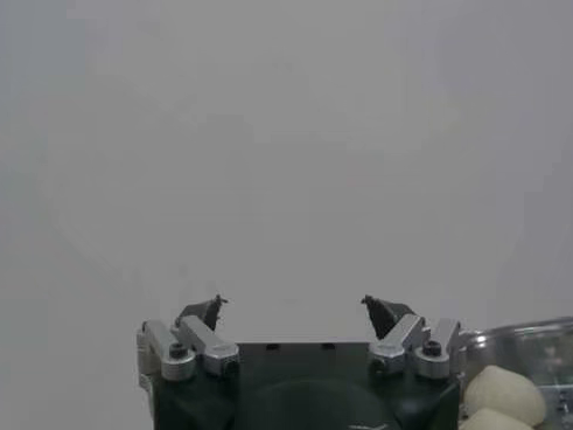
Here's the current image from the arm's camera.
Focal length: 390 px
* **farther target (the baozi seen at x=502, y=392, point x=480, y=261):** Point x=480, y=261.
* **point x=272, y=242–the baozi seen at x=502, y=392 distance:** 35 centimetres.
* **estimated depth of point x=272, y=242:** 61 centimetres.
